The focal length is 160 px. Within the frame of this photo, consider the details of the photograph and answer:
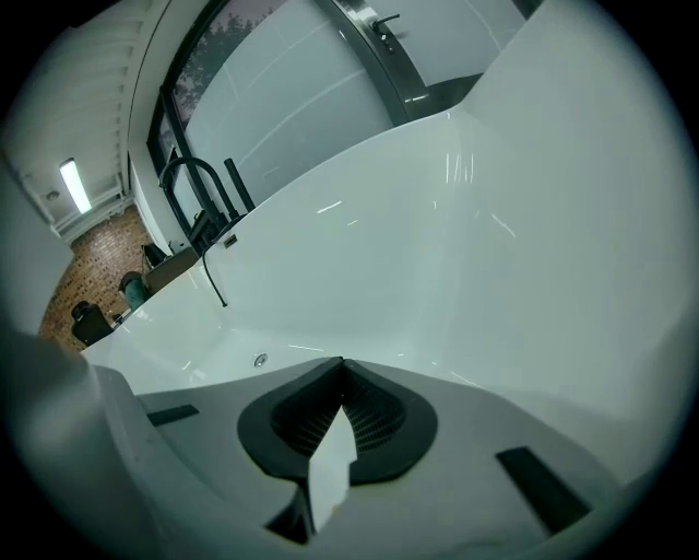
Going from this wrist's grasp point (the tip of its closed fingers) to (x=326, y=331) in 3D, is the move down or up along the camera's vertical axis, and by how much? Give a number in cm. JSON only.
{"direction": "down", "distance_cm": 9.8}

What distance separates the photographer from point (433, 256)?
26.5cm

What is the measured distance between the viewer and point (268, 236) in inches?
16.07

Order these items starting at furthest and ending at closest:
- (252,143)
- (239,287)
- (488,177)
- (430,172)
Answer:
(252,143), (239,287), (430,172), (488,177)

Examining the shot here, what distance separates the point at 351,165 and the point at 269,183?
2.981 feet

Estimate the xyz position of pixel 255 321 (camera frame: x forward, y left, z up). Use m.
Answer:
(0.652, 0.405, -0.175)

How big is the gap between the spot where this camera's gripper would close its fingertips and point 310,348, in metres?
0.45

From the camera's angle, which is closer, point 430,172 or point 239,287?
point 430,172

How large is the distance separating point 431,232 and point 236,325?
3.182 ft

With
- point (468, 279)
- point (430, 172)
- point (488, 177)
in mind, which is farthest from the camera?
point (468, 279)

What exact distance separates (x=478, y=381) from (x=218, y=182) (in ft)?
3.01

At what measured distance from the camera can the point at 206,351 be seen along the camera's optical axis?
75.6 centimetres

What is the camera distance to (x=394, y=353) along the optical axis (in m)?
0.38

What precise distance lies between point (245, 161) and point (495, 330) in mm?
1431

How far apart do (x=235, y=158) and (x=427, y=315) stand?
141.5cm

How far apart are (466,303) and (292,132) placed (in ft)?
3.42

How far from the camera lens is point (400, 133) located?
0.656ft

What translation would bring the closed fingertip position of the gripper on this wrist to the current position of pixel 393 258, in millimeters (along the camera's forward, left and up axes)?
(191, -92, 94)

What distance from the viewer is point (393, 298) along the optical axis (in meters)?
0.33

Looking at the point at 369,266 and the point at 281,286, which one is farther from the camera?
the point at 281,286

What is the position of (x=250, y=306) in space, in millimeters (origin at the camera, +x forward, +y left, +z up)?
(615, 399, -107)

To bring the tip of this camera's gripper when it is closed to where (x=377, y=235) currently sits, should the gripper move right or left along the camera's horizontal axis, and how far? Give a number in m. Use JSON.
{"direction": "right", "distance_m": 0.060}

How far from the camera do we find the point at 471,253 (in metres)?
0.22

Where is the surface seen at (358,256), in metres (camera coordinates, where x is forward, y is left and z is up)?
(0.325, -0.021, 0.048)

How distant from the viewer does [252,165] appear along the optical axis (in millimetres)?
849

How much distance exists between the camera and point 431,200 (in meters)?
0.23

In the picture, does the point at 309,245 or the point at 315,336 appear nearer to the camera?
the point at 309,245
